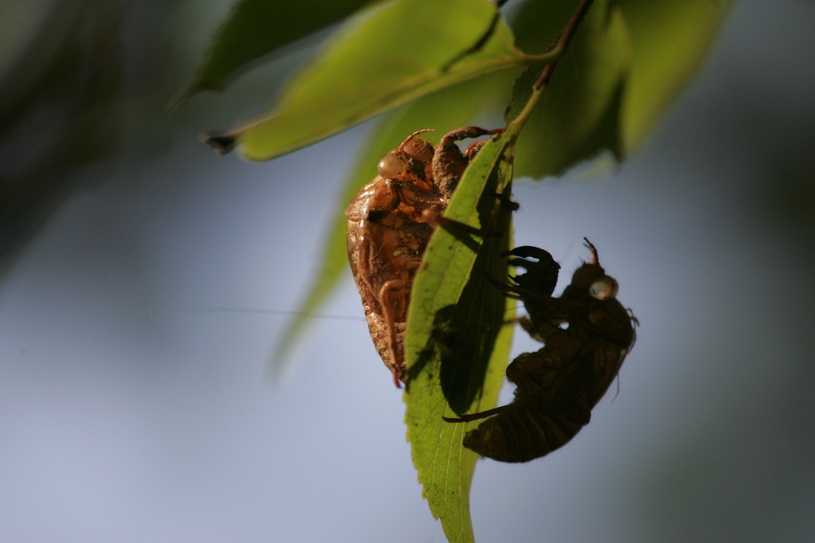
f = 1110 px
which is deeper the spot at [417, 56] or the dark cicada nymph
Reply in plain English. The dark cicada nymph, I'd say.
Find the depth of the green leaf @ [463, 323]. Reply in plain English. Estimated at 4.5 inches.
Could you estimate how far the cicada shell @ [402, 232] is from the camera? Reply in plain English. About 4.9 inches from the camera.
